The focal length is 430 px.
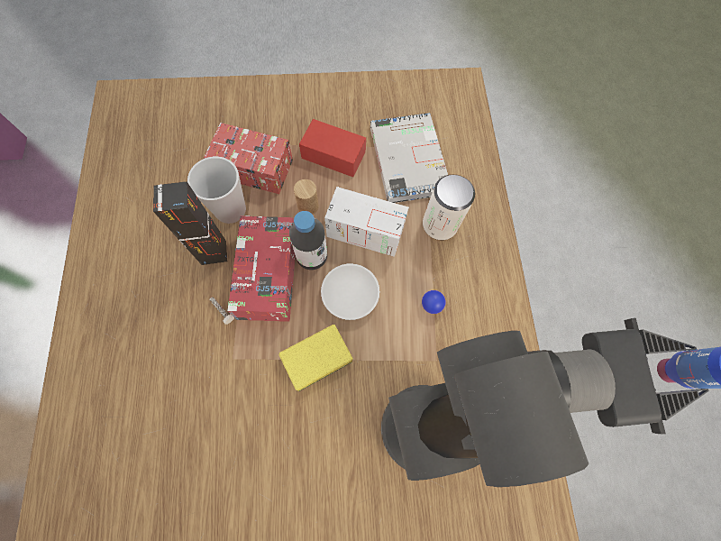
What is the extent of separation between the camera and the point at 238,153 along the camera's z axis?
768 mm

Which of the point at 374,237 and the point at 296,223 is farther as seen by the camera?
the point at 374,237

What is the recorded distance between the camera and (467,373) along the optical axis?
423mm

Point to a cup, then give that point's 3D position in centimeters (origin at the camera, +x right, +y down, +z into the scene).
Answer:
(217,184), at (-25.4, -15.3, 77.0)

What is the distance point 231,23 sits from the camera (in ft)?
6.959

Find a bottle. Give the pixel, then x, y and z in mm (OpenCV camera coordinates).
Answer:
(308, 241), at (-80, -45, 664)

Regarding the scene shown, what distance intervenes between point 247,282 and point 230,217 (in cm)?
14.6

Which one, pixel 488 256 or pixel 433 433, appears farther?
pixel 488 256

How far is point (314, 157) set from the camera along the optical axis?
0.820 m

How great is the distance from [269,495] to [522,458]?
0.417 meters

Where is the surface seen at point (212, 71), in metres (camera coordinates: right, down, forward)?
(-0.691, -0.926, 2.017)

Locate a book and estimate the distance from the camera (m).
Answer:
(407, 156), 0.826 m

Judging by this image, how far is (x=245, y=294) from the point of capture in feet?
2.241

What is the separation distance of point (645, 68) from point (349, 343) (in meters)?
2.238

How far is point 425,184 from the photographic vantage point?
2.644 ft

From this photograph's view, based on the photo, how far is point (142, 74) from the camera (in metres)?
2.002

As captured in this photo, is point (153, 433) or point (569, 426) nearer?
point (569, 426)

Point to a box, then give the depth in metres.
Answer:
(333, 147), 0.798 metres

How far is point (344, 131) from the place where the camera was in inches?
31.93

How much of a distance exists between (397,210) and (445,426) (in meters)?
0.363

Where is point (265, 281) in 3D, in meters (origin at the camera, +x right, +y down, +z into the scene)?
(-0.152, 0.018, 0.691)
